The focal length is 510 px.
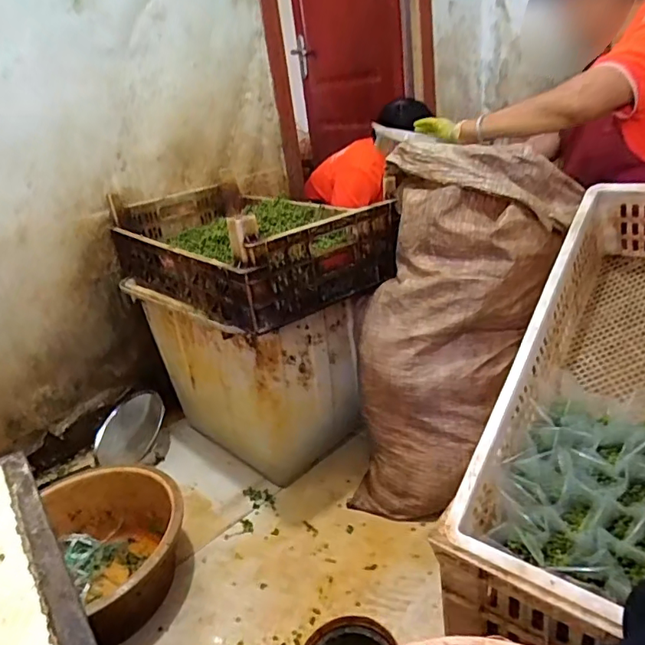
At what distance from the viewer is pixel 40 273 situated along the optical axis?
3.945 feet

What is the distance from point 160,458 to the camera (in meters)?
1.314

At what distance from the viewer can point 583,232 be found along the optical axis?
2.775 ft

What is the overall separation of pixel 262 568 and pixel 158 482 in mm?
283

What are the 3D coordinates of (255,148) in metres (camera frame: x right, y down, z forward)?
(-0.200, -0.520, 1.523)

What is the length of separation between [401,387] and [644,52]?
0.823 m

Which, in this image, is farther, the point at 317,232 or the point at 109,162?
the point at 109,162

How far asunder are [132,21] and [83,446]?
106.7 cm

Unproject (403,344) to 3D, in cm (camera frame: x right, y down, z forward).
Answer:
(14.9, 4.0, 94.1)

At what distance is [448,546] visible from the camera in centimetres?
60.9

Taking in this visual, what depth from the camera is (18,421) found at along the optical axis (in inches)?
49.10

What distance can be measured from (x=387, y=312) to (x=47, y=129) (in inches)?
33.02

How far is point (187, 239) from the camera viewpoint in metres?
1.355

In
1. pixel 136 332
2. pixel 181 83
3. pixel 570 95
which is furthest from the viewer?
pixel 136 332

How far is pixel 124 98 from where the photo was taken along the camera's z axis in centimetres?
121.4

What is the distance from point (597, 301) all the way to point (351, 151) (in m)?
1.117

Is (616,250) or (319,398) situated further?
(319,398)

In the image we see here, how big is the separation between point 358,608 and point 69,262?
99.9cm

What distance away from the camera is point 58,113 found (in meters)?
1.121

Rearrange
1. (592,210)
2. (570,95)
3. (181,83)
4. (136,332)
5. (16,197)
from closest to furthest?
(592,210) < (570,95) < (16,197) < (181,83) < (136,332)

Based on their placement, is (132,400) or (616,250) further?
(132,400)

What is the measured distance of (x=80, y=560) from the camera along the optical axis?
995 millimetres

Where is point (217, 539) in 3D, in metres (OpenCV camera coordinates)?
(-0.216, 0.449, 1.056)
